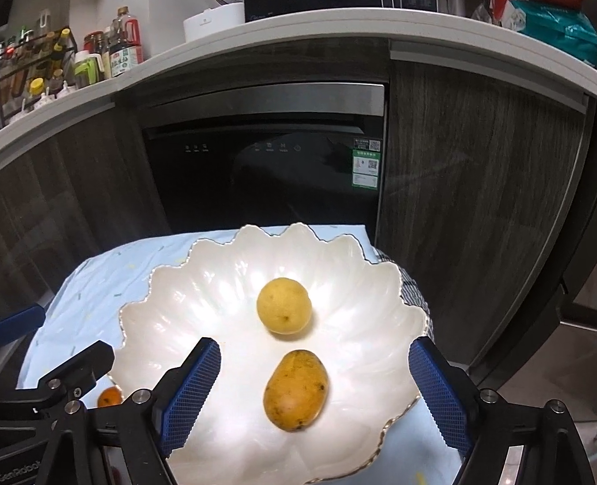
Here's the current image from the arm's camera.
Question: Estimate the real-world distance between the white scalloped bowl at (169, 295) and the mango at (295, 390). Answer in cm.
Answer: They're about 17.8 cm apart.

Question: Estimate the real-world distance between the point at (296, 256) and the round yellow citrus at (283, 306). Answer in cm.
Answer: They're about 8.4 cm apart.

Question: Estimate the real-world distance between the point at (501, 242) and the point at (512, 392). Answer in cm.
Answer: They're about 34.5 cm apart.

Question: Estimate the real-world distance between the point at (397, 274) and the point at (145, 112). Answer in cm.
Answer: They're about 65.7 cm apart.

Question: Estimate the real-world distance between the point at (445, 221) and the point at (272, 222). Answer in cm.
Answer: They're about 34.4 cm apart.

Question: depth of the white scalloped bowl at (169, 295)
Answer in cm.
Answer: Roughly 27.6 cm from the viewpoint.

